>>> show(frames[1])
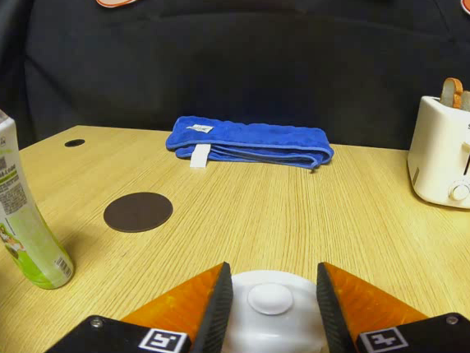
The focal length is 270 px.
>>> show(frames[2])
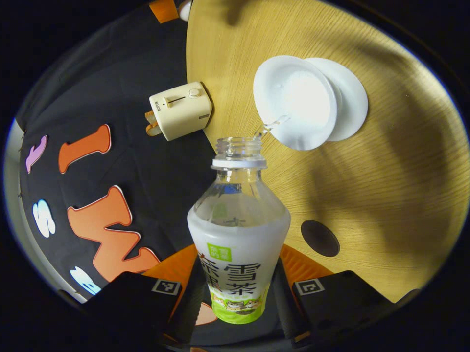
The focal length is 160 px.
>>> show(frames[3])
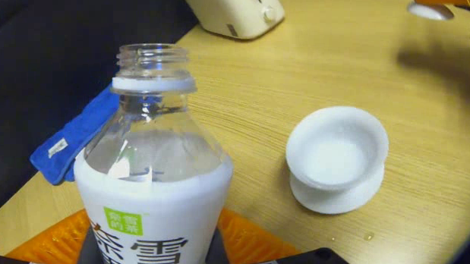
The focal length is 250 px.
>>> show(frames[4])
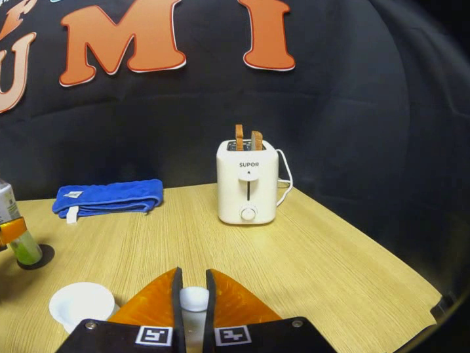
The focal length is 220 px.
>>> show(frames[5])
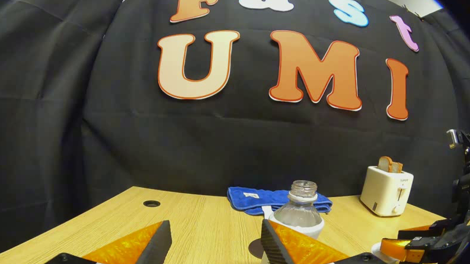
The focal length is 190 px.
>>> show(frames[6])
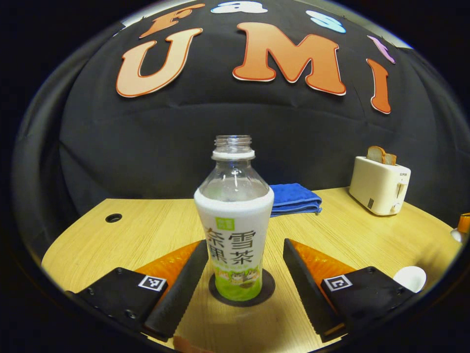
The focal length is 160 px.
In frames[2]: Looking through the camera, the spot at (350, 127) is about 0.107 meters away.
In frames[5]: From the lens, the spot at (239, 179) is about 0.658 meters away.
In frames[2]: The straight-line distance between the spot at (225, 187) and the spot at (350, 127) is 0.125 meters.
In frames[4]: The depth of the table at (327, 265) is 0.309 meters.
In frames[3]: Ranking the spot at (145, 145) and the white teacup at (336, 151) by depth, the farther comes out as the white teacup at (336, 151).
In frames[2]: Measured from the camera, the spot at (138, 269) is 0.369 meters away.
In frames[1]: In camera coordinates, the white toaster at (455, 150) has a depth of 0.290 meters.
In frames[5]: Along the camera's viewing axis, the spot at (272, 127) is 0.639 meters out.
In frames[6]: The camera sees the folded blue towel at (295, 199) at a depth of 0.384 meters.
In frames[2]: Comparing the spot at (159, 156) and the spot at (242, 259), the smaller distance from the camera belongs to the spot at (242, 259).
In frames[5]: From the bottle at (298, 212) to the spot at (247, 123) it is 0.493 meters.
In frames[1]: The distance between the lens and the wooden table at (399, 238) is 0.287 meters.
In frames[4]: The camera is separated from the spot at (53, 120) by 0.466 meters.
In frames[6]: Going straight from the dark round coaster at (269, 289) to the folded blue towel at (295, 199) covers 0.282 meters.
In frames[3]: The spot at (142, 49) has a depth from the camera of 0.072 meters.
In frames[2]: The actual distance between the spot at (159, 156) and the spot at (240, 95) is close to 0.403 meters.
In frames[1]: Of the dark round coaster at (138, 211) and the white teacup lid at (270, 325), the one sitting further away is the dark round coaster.
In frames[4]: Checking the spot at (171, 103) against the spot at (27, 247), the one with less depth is the spot at (27, 247).
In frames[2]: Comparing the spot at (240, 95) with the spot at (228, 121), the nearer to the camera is the spot at (240, 95).
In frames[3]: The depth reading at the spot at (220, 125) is 0.295 meters.
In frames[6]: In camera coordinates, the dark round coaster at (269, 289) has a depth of 0.147 meters.
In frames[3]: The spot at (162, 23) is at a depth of 0.496 meters.
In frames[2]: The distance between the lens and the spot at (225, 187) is 0.086 meters.
